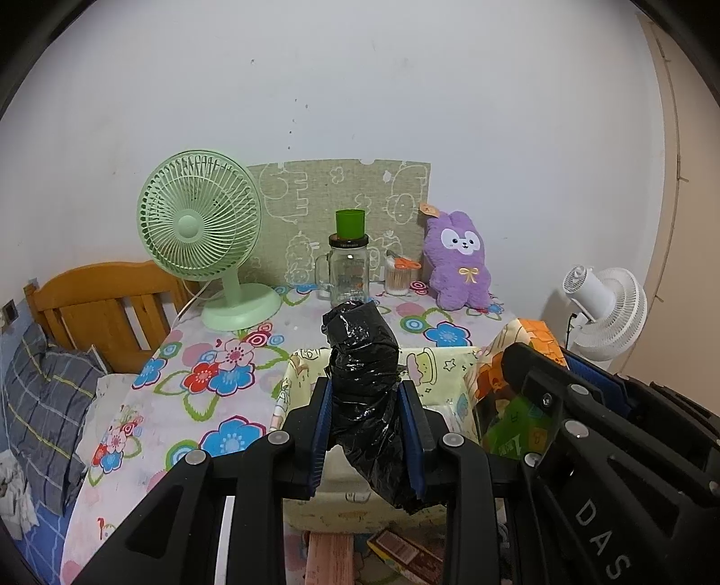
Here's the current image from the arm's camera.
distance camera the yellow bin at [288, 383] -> About 23.0 cm
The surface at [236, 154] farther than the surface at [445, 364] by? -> About 19.5 cm
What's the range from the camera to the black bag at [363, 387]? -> About 11.0 cm
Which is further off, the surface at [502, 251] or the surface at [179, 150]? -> The surface at [502, 251]
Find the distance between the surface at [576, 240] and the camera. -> About 64.3 cm
